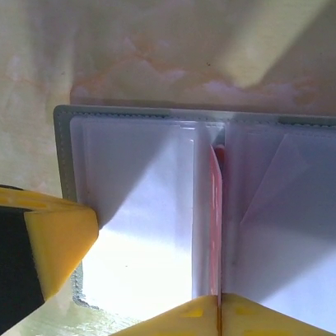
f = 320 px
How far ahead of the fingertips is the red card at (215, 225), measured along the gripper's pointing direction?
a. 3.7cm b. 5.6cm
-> a
